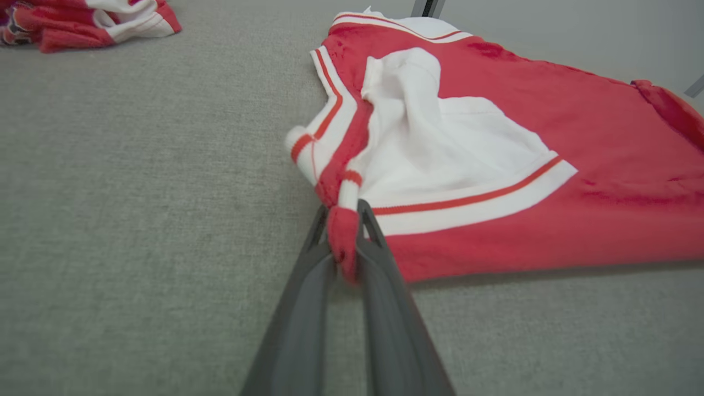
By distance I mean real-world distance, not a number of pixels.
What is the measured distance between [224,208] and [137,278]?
4.5 centimetres

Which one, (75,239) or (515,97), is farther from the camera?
(515,97)

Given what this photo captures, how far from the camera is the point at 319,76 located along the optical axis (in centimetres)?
19.9

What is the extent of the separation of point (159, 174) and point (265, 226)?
0.202ft

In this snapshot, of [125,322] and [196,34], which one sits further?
[196,34]

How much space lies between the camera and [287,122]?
171mm

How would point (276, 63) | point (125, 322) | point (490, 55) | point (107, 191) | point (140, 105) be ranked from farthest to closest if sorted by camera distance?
point (490, 55) > point (276, 63) > point (140, 105) > point (107, 191) > point (125, 322)

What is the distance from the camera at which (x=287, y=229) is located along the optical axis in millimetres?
131

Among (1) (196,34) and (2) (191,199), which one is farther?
(1) (196,34)

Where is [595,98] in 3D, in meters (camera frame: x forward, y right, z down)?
(0.261, 0.244, -0.113)

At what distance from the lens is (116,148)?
0.451ft

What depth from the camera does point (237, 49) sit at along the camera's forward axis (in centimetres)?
21.8

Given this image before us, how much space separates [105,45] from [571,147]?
1.172 feet

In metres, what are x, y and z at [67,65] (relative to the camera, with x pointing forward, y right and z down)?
(0.172, -0.196, -0.099)

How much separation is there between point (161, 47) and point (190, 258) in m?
0.187

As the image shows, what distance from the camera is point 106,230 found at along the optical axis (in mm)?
115

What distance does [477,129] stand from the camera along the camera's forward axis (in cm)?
18.7

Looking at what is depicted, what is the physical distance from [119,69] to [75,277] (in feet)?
0.492

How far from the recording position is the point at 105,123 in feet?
0.479

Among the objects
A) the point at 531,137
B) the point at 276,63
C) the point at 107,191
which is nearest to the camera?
the point at 107,191

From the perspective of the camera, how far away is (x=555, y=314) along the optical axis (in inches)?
5.17

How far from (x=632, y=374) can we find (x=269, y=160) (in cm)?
21.1

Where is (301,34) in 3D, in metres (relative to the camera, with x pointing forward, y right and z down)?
(0.260, -0.050, -0.172)
